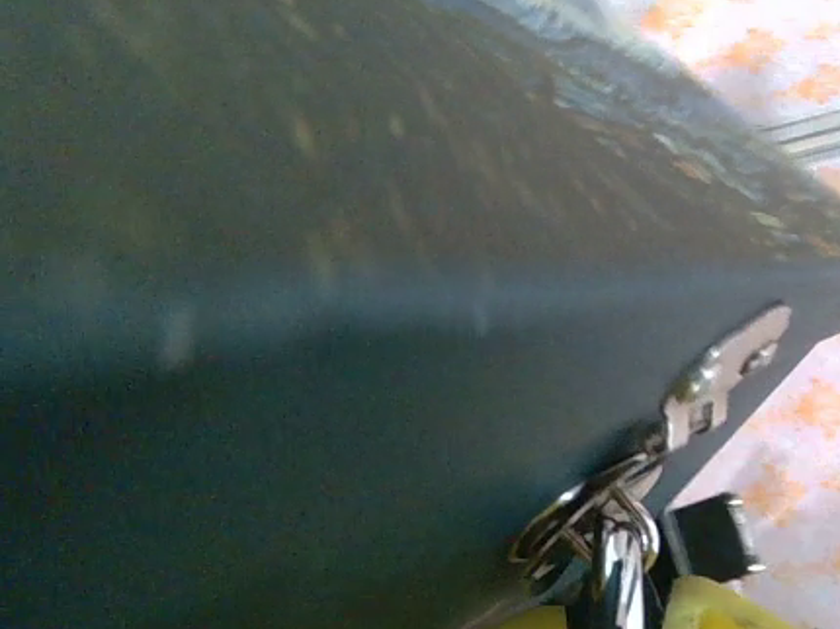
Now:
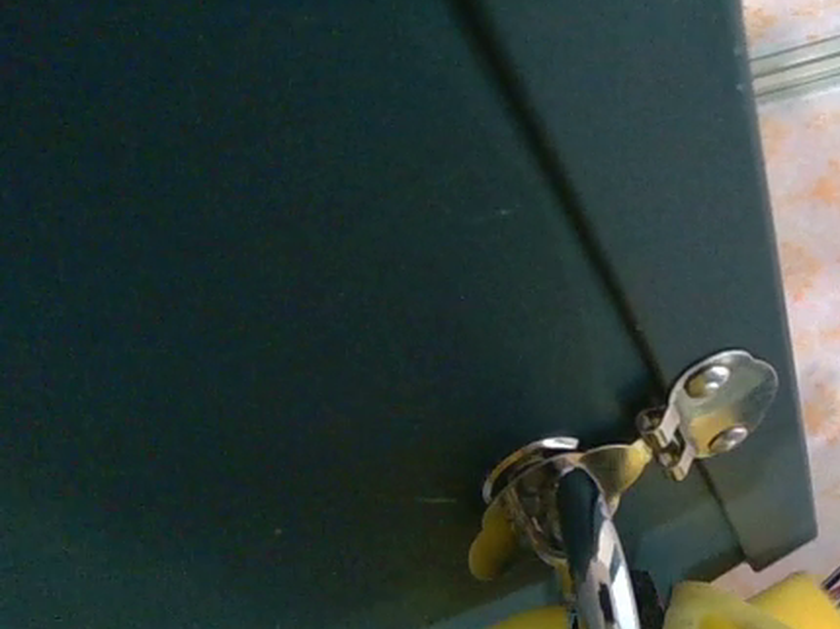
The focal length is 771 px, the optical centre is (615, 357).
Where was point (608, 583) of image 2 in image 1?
moved
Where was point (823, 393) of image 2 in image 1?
[772, 474]
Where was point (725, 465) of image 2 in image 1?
out of view
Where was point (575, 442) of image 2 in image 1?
moved
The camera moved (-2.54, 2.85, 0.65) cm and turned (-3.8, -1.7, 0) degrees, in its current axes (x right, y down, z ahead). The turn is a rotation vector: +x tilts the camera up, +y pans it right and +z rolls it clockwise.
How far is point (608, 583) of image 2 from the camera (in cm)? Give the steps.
Same point in image 1: it moved, so can't triangulate
Estimated depth ~ 7.6 cm
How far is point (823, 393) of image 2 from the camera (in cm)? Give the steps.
Same point in image 1: (772, 474)
Lens distortion: small
Corrected for the turn = (772, 474) rotated by (3.8, 1.7, 0) degrees = (795, 423)
Shift in y = 423 - 393 = 30 px
Pixels from centre = 423 - 357 = 66 px
Depth = (focal length * move down - pixels from centre * move ahead) / shift = (771 * 2.85 - 66 * 0.65) / 30 = (2197.35 - 42.9) / 30 = 2154.45 / 30 = 71.8 cm
